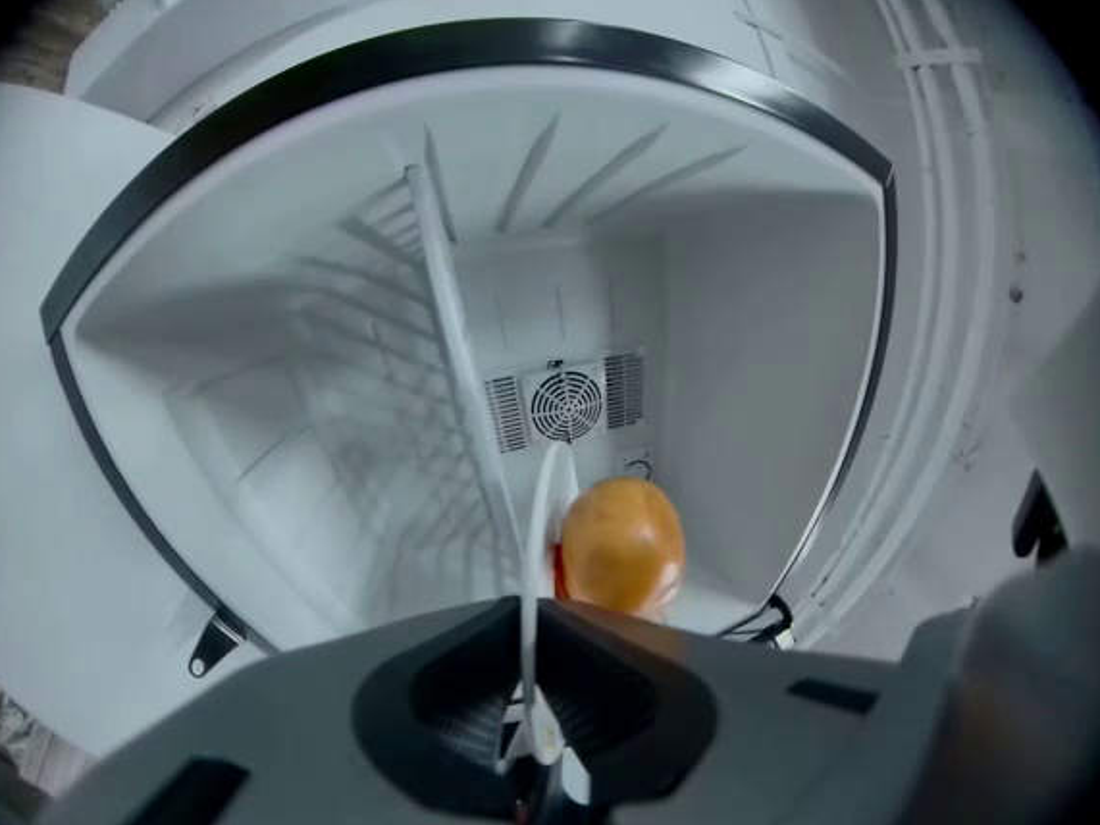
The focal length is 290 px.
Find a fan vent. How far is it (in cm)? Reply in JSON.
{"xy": [499, 390], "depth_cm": 29.5}
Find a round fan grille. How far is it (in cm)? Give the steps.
Position in the image: (567, 403)
Endpoints: (530, 405), (602, 405)
Size in the image = 602 - 530 = 72 px
Actual size ≈ 8.1 cm
Distance from the camera = focal length * actual size / size in the image = 290 * 8.1 / 72 = 32.6 cm
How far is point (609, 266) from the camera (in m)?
0.253
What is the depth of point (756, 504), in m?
0.232
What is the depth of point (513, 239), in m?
0.221
